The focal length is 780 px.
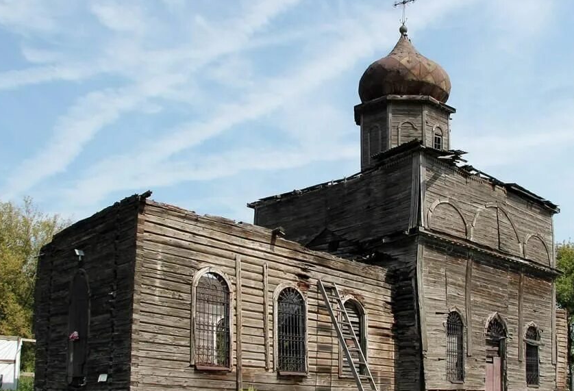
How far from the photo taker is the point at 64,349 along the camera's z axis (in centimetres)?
2035

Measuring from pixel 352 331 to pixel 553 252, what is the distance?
13.5 m

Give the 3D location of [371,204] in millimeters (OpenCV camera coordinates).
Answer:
(2884, 304, 26591)

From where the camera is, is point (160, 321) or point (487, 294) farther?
point (487, 294)

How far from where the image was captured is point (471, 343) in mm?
25681

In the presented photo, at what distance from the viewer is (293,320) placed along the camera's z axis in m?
20.9

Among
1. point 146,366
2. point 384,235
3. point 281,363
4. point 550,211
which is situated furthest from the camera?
point 550,211

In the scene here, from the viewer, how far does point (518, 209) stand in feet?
96.1

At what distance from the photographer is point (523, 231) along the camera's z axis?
29.3 m

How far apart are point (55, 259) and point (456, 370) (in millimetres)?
12858

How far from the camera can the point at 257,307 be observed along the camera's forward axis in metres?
19.7

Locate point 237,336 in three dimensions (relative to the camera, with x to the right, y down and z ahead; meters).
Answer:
(-1.19, 3.39, 18.97)

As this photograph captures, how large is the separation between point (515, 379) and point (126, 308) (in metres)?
15.8

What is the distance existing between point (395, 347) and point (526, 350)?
22.9ft

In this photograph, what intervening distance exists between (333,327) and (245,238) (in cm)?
409

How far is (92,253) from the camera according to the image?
1951 centimetres

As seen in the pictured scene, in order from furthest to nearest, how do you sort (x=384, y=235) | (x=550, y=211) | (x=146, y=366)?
(x=550, y=211)
(x=384, y=235)
(x=146, y=366)

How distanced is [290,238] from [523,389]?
10.0 meters

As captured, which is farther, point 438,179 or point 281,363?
point 438,179

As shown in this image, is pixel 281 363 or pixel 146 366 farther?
pixel 281 363

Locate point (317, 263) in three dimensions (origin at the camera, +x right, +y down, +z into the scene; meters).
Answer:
(0.85, 1.91, 21.81)

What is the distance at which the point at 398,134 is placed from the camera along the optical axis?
29.5 metres

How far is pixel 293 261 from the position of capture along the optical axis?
69.0 feet
